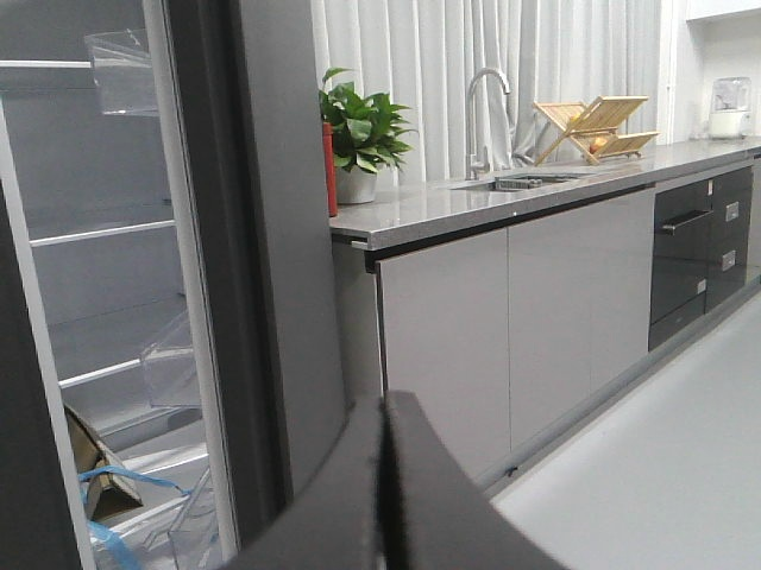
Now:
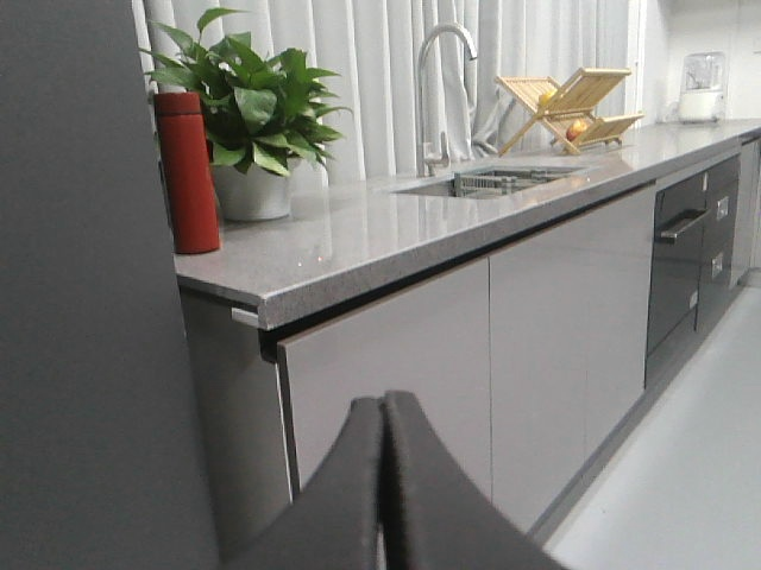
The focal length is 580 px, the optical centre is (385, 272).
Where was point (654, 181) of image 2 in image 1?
[654, 184]
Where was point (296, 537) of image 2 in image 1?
on the gripper
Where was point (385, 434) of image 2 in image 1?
on the gripper
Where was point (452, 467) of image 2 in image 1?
on the gripper
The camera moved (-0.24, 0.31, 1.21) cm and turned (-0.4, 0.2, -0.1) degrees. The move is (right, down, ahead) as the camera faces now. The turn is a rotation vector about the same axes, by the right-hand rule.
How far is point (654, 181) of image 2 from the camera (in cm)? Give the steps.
Same point in image 1: (654, 184)
Lens distortion: small
With the camera's turn undone = (654, 184) rotated by (0.4, -0.2, 0.1) degrees = (652, 180)
Disparity in x = 652 - 654 = -2 px, too small to triangulate
Depth ~ 176.3 cm
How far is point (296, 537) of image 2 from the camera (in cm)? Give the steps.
Same point in image 1: it moves with the camera, so can't triangulate
Depth ~ 6.8 cm
